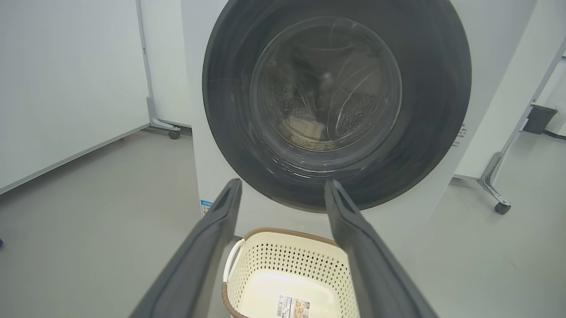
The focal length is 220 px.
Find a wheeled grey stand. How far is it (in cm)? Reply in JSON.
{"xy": [504, 206], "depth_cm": 92.7}
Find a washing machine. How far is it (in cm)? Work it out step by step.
Location: (345, 86)
Edge pixels: (192, 128), (476, 128)
Span in pixels = 476 − 192 = 284 px
Actual span ≈ 58.6 cm
Depth = focal length × actual span / span in pixels = 220 × 58.6 / 284 = 45.4 cm
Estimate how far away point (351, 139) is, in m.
0.490
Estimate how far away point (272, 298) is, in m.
0.533
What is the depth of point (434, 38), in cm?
31.6
